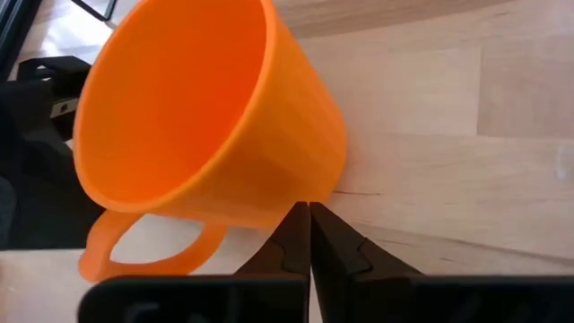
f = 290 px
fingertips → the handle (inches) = 3.5
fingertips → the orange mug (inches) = 3.3
